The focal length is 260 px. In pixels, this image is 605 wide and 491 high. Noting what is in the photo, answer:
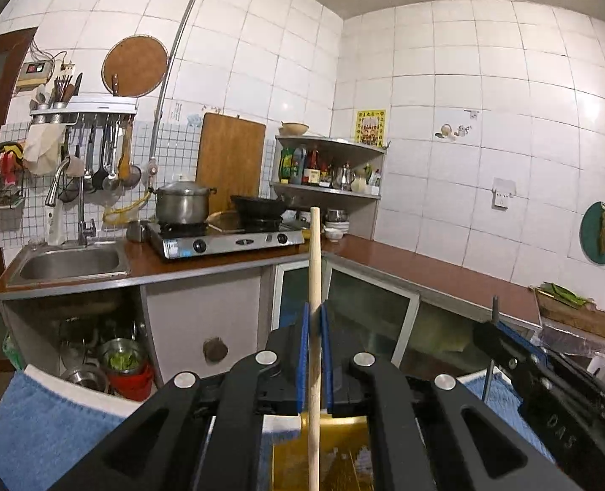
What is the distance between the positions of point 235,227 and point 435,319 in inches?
39.39

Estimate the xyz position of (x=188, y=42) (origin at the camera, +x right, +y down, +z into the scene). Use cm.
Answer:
(-65.6, -113.6, 103.2)

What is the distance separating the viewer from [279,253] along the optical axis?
1.21 m

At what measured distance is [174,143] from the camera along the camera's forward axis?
3.956 ft

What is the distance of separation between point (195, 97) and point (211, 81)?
0.468ft

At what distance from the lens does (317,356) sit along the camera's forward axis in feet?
0.38

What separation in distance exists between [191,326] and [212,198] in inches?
29.52

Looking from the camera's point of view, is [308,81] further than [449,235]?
Yes

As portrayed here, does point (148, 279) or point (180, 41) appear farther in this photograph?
point (180, 41)

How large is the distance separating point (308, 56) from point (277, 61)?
12.76 inches

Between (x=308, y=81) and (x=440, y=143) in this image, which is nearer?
(x=440, y=143)

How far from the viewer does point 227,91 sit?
4.325ft

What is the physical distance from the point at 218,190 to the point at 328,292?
2.809ft

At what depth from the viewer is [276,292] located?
1.21m

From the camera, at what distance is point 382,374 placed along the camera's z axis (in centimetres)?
6.9

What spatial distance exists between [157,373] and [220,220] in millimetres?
833

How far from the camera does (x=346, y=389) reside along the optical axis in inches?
2.68

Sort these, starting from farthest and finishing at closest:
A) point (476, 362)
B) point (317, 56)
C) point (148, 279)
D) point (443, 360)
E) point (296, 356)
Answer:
point (317, 56), point (443, 360), point (476, 362), point (148, 279), point (296, 356)

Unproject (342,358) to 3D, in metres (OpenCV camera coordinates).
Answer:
(0.013, 0.037, 0.079)

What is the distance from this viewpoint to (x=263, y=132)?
1.55 m

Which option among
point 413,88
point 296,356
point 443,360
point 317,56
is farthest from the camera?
point 317,56

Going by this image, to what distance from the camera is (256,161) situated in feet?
5.18

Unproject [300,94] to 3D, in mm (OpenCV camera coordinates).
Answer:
(-22, -1109, 1689)
